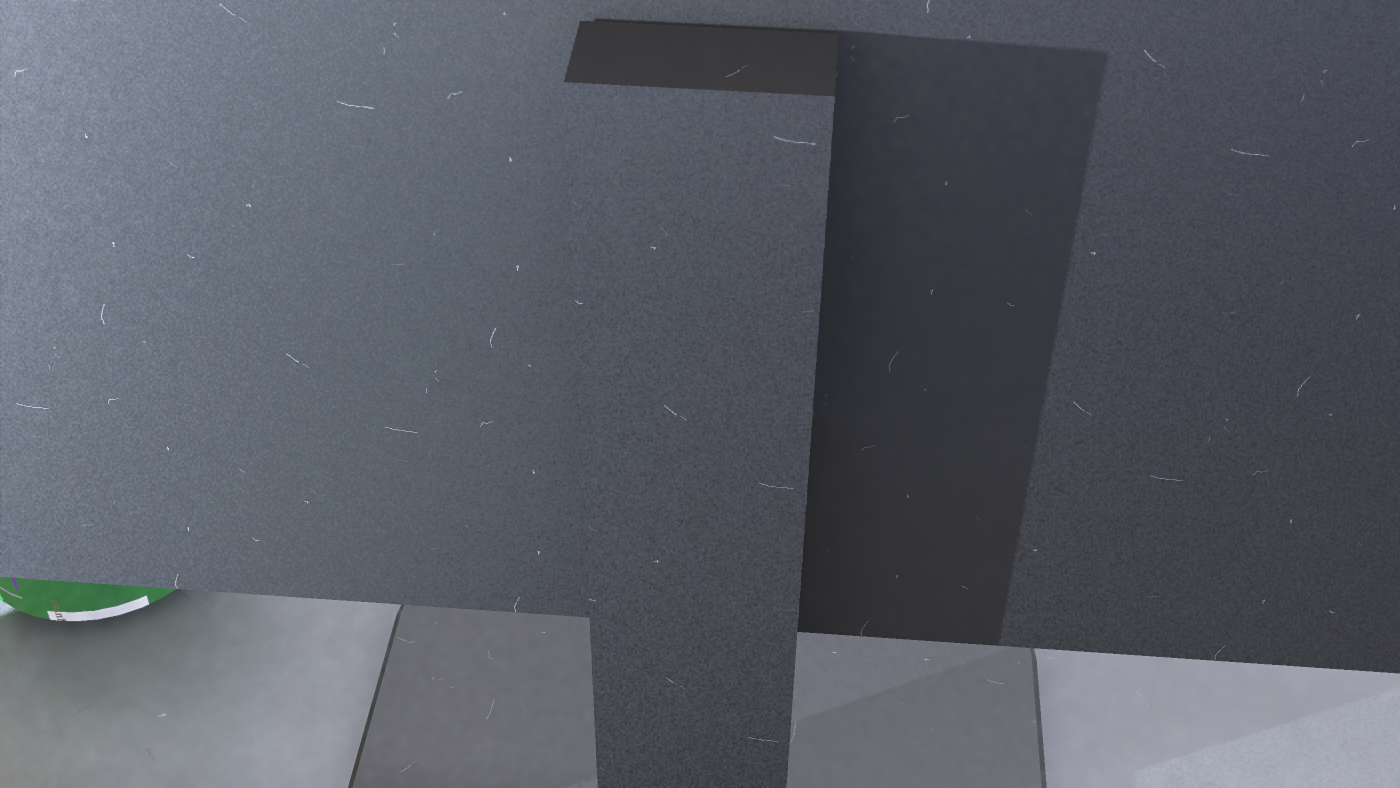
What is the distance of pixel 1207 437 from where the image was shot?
0.441 metres

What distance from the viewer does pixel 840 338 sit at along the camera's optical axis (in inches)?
16.91

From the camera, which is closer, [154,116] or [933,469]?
[154,116]

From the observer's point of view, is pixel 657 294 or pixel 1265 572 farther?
pixel 1265 572

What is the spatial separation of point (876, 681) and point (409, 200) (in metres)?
0.257

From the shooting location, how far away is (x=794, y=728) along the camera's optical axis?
0.571m

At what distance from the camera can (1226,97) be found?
0.377m

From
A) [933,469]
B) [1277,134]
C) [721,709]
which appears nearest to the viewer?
[1277,134]

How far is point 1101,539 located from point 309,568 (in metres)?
0.221

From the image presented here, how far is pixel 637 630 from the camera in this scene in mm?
467

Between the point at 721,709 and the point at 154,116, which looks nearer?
the point at 154,116

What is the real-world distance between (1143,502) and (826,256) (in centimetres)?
11.4

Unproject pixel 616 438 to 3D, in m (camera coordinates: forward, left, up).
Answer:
(0.421, 0.020, -0.011)

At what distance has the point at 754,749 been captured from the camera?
49.6cm

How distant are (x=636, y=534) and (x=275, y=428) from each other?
10.3 centimetres

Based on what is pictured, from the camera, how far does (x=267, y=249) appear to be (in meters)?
0.426

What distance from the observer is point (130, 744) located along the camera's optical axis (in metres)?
0.576

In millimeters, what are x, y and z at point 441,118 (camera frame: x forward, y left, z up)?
(397, 58, 62)

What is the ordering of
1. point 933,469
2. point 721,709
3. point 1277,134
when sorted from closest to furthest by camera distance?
point 1277,134
point 933,469
point 721,709

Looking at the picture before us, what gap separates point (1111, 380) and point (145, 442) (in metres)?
0.254

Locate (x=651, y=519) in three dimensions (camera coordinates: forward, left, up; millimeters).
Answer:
(439, 12, -31)

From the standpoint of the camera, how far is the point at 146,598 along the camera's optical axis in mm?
612

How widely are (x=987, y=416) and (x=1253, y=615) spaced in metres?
0.104
